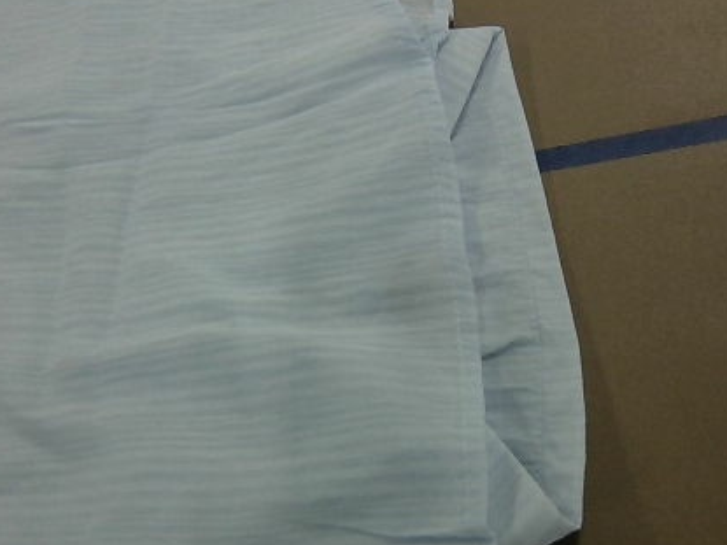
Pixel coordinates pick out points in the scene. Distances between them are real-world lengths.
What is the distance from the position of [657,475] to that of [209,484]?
15.4 cm

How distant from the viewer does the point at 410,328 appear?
11.42 inches

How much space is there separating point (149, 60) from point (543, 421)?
0.842 feet

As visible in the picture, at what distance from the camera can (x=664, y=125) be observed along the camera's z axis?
11.42 inches

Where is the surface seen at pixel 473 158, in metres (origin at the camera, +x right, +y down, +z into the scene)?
(0.043, -0.044, 0.312)

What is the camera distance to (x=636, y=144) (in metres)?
0.291

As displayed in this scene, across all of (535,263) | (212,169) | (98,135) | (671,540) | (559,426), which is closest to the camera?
(671,540)

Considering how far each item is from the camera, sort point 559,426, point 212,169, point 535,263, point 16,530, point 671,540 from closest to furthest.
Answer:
point 671,540 → point 559,426 → point 535,263 → point 16,530 → point 212,169

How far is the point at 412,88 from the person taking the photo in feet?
1.095

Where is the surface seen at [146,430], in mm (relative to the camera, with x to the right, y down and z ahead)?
(-80, 59, 308)

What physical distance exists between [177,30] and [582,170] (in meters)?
0.213

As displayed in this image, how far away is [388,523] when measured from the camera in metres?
0.264

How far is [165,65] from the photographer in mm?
390

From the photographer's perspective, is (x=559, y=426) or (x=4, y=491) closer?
(x=559, y=426)

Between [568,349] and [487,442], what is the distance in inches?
1.62

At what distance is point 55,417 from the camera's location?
1.061 ft

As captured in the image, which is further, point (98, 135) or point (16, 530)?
point (98, 135)

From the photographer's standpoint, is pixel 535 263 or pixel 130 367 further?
pixel 130 367

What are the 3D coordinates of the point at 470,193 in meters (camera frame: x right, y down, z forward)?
(0.041, -0.030, 0.306)

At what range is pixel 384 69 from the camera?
34.4cm

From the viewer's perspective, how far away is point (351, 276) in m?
0.307

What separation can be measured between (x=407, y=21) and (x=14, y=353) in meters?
0.214

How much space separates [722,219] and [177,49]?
0.847 feet
